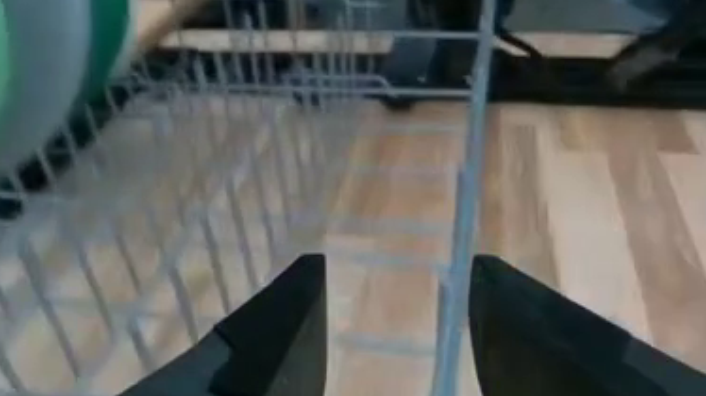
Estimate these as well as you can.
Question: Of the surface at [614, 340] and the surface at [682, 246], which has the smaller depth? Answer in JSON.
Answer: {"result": "surface at [614, 340]"}

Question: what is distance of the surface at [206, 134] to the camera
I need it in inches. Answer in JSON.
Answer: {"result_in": 23.9}

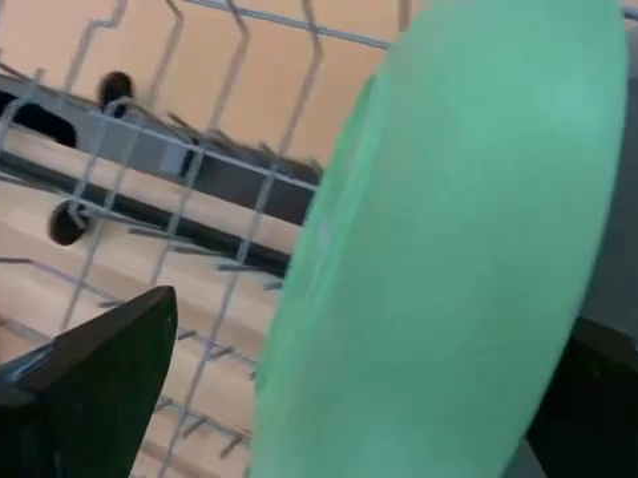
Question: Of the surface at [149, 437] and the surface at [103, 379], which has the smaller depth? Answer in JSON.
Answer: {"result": "surface at [103, 379]"}

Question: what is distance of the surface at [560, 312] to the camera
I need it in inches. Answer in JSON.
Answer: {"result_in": 2.5}

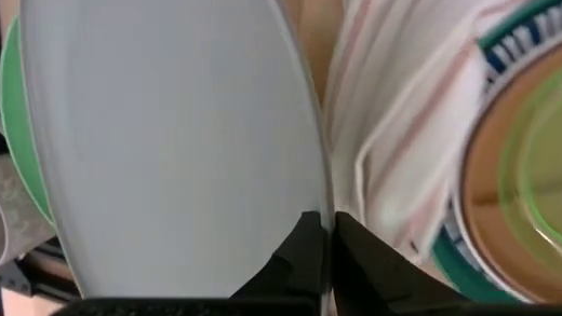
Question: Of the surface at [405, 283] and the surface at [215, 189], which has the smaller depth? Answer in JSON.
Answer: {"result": "surface at [405, 283]"}

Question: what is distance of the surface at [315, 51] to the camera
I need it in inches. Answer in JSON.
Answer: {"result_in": 10.9}

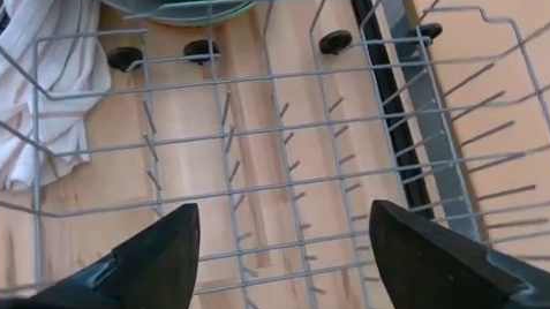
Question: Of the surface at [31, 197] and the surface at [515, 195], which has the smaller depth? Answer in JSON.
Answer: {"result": "surface at [31, 197]"}

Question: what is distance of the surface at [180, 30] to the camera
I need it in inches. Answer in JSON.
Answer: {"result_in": 19.8}

